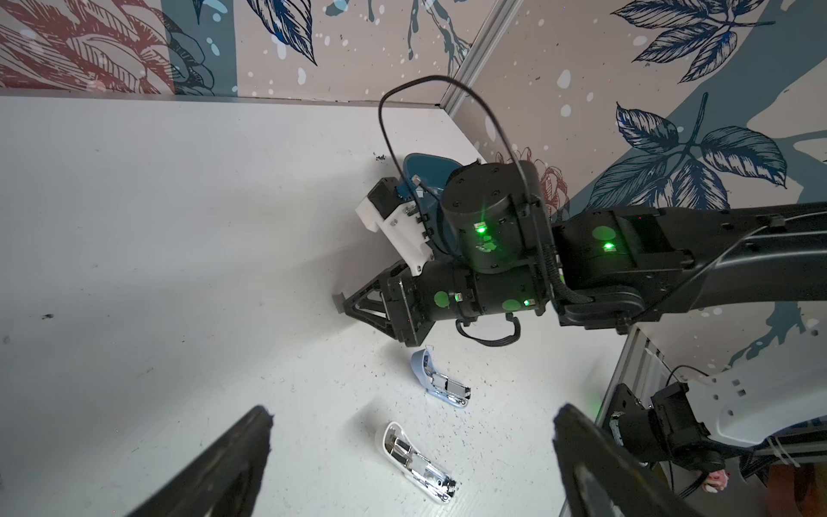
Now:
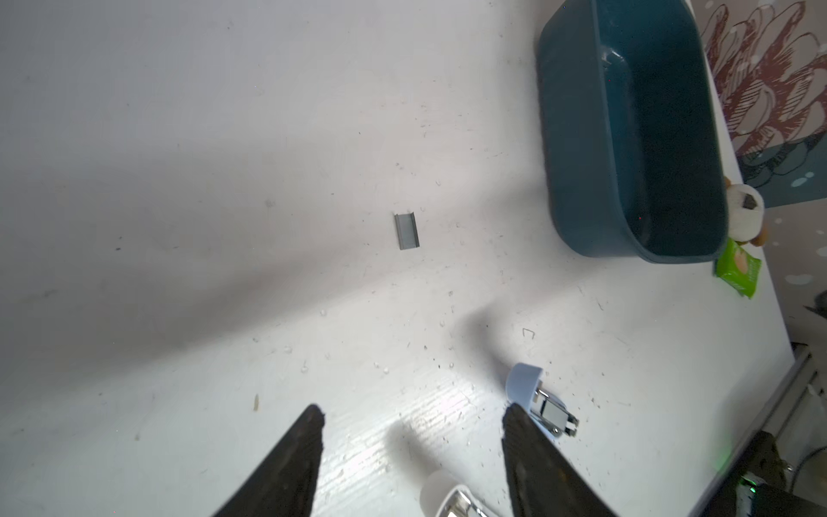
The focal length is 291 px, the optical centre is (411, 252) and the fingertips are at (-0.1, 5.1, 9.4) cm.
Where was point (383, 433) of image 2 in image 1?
[348, 422]
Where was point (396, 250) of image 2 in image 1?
[336, 314]
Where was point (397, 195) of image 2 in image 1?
[331, 285]
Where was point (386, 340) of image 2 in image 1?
[339, 366]
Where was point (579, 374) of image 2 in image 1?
[471, 367]
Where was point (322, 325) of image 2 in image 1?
[300, 363]
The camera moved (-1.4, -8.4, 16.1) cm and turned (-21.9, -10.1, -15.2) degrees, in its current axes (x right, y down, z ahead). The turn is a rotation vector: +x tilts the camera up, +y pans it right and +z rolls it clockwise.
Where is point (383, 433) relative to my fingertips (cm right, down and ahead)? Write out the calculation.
In image 1: (348, 422)
Lens distortion: small
Corrected for the turn = (348, 422) rotated by (21.9, 10.1, 15.2) degrees = (382, 281)
Shift in y = 281 - 433 = -152 px
Pixels from centre = 281 - 252 = 29 px
Depth = (focal length * move down - pixels from centre * move ahead) / shift = (291 * (-8.4) - 29 * 16.1) / (-152) = (-2444.4 - 466.9) / (-152) = -2911.3 / (-152) = 19.2 cm
Right of the camera ~ -1.9 cm
Down from the camera ~ 11.2 cm
From the fingertips = (right, down, depth) - fingertips = (-1.9, 11.2, 19.2) - (-0.1, 5.1, 9.4) = (-1.8, 6.1, 9.8) cm
Between the fingers? no
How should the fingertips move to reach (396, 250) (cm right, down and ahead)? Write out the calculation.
In image 1: (336, 314)
Lens distortion: small, but non-square pixels can throw off triangulation
Depth ~ 20.4 cm
Right of the camera = (x - centre x) * depth / focal length = (396 - 411) * 20.4 / 291 = -1.1 cm
Down from the camera = (y - centre y) * depth / focal length = (250 - 252) * 20.4 / 291 = -0.1 cm
From the fingertips = (right, down, depth) - fingertips = (-1.1, -0.1, 20.4) - (-0.1, 5.1, 9.4) = (-1.0, -5.2, 11.0) cm
Between the fingers? no
